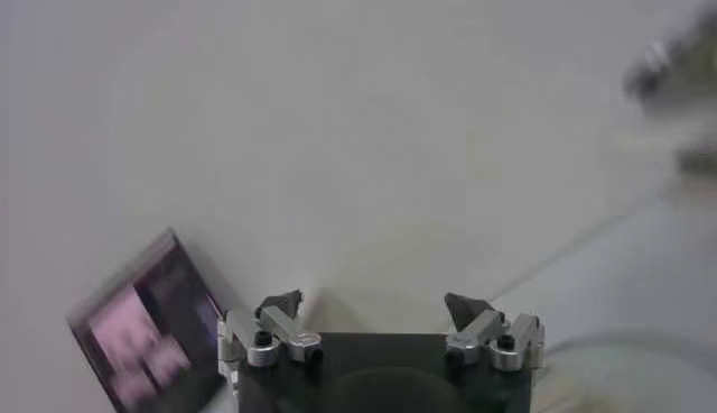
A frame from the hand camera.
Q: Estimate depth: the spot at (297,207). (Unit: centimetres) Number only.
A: 67.2
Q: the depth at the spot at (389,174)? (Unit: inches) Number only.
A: 24.8
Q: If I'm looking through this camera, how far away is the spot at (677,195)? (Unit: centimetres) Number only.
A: 51.9
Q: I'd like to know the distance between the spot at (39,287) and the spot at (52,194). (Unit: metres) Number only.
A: 0.228
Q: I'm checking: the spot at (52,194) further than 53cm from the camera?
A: yes
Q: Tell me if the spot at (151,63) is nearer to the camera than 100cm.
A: yes
